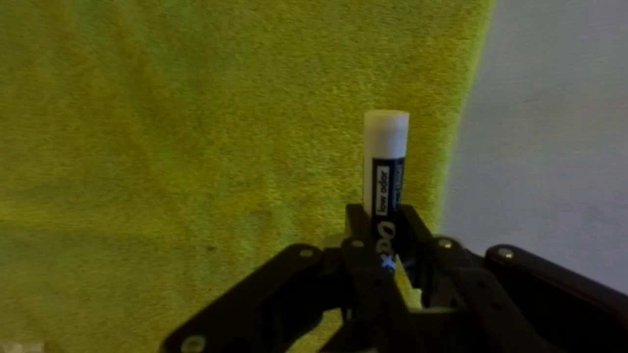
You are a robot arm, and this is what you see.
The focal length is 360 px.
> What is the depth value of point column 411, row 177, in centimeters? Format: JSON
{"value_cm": 21.5}
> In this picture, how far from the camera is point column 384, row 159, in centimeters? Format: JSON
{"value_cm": 14.7}
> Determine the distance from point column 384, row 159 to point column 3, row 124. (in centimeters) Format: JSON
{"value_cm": 23.2}
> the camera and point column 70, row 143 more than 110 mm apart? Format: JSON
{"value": true}
